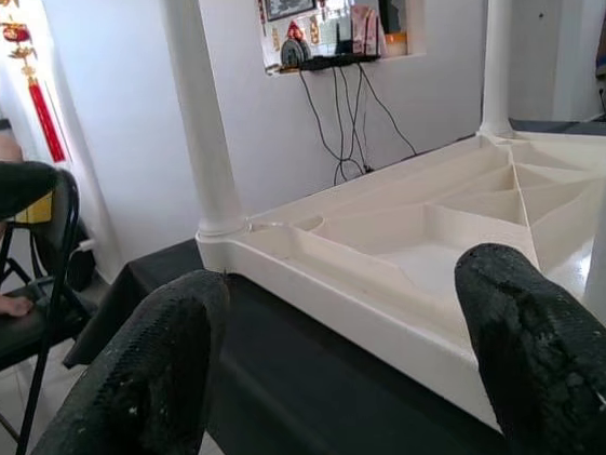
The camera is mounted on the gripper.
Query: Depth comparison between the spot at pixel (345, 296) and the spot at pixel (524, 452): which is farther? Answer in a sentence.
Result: The spot at pixel (345, 296) is further.
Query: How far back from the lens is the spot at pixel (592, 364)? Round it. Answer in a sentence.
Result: Its depth is about 6 cm.
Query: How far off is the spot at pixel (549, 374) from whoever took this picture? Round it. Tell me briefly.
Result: Estimated at 6 cm.
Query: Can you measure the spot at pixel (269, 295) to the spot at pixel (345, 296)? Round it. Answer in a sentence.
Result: It comes to 11 cm.
